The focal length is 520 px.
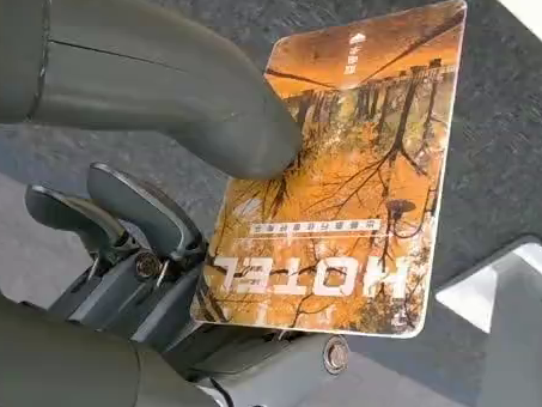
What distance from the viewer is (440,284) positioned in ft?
4.668

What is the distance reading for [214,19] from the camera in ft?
3.380

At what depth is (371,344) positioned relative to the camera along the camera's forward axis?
5.438 ft

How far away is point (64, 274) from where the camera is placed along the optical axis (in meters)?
1.649

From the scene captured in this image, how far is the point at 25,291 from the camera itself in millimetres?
1726
